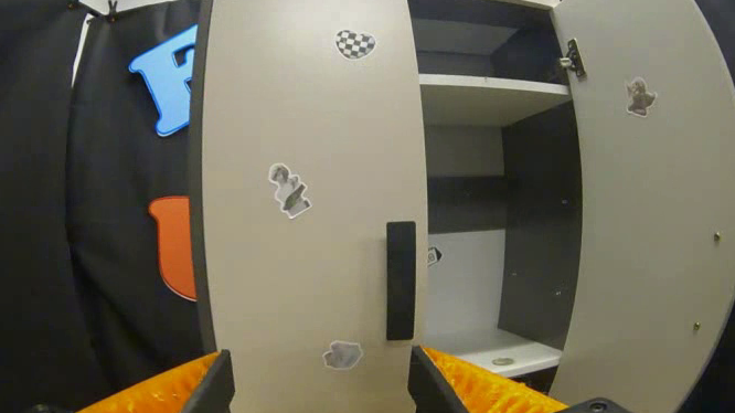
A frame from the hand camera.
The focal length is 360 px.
How far do you reckon the shelf at pixel [492, 96] is from pixel [577, 353] in metres? Just the number.
0.415
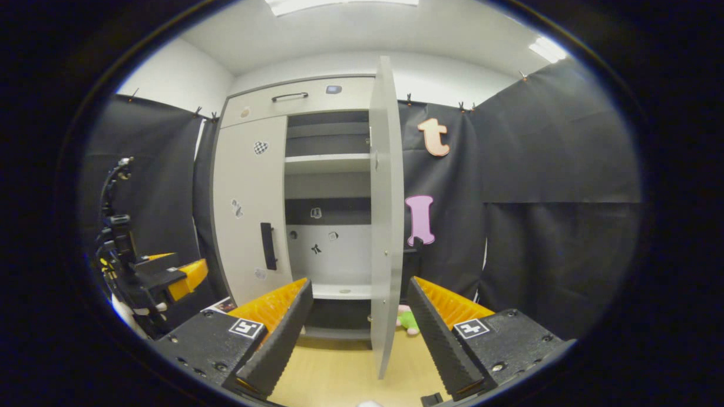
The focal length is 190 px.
How far do you reckon the handle at pixel [267, 246] is from pixel [459, 264] in metres? Just the number.
1.059
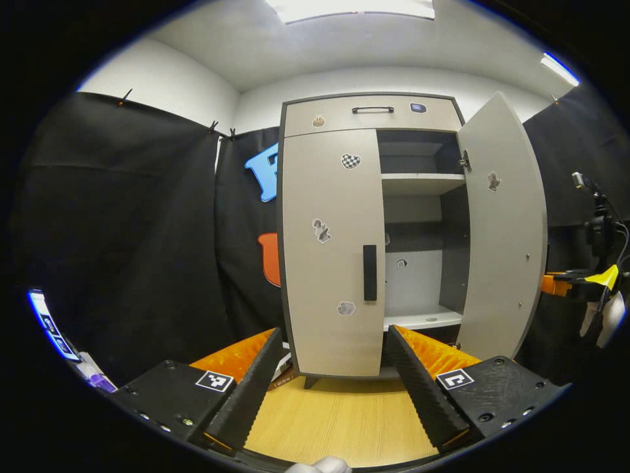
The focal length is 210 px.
How far do you reckon pixel [225, 252] is from the shoe cabinet at pixel [373, 237] in metres? Just the number.
0.849
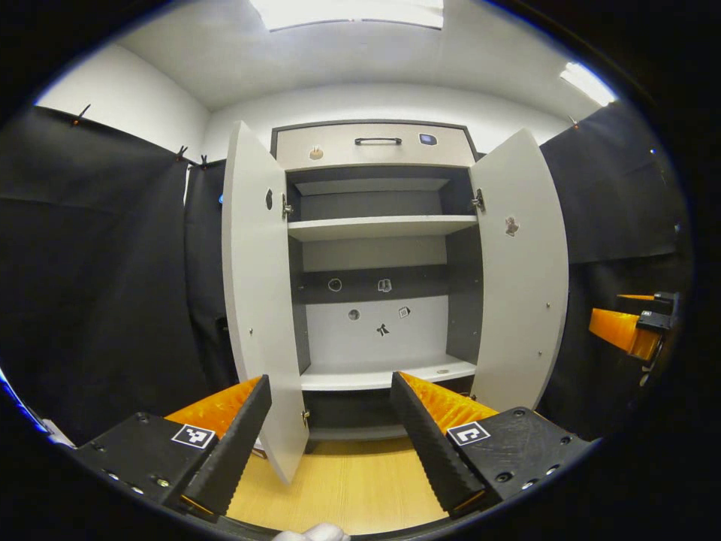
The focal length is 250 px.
How far do you reckon the grey shoe cabinet at pixel [375, 225] is from the dark handle at pixel [377, 140] in metres? Just the number.
0.220
